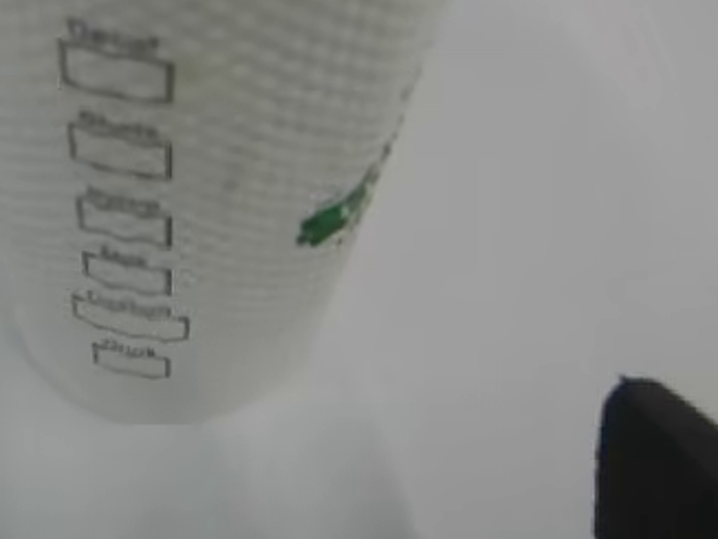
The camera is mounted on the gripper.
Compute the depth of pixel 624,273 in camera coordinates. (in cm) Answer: About 22.3 centimeters.
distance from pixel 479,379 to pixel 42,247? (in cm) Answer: About 8.7 centimeters.
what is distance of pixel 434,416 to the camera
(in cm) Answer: About 19.4 centimeters.
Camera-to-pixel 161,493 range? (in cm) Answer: About 17.8 centimeters.
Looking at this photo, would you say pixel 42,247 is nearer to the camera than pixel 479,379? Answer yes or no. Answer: Yes.
